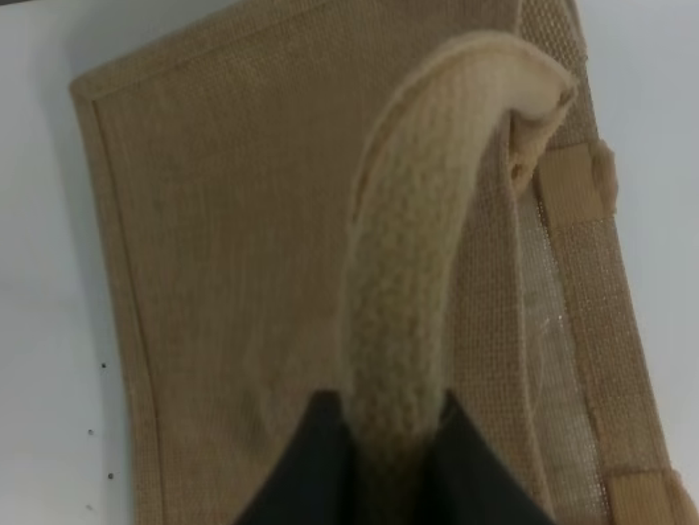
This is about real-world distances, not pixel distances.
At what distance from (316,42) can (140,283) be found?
0.547 feet

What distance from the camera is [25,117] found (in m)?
0.484

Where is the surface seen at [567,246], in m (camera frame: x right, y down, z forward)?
(0.118, -0.009, 0.437)

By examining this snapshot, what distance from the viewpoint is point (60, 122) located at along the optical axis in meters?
0.484

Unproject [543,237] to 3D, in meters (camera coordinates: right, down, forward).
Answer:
(0.106, -0.014, 0.437)

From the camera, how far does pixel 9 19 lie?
1.617ft

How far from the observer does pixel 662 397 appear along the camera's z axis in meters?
0.439

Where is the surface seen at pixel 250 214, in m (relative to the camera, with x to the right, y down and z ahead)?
(-0.054, -0.026, 0.440)

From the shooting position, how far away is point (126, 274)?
46.1cm

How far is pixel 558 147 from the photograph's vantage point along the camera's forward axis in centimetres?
44.5

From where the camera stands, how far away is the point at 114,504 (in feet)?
1.483

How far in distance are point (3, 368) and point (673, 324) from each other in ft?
1.233

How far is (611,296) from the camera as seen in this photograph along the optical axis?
43.5cm

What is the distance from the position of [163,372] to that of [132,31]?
0.682 feet

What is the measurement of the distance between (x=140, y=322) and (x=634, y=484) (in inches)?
10.99

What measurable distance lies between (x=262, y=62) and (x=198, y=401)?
0.619 feet

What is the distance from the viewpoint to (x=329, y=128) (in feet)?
1.390

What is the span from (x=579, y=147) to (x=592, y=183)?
0.021 m
